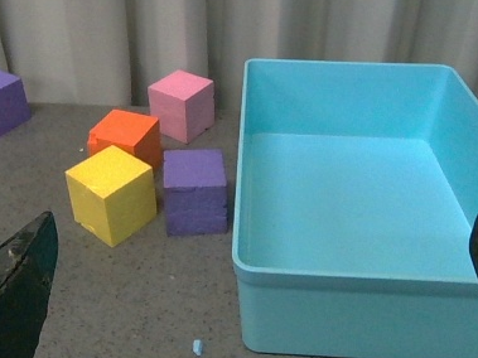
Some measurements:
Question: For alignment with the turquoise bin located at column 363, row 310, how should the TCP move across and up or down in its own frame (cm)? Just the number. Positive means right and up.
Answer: 9.3, -21.2

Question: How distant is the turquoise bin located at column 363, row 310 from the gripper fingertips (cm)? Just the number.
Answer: 27.4

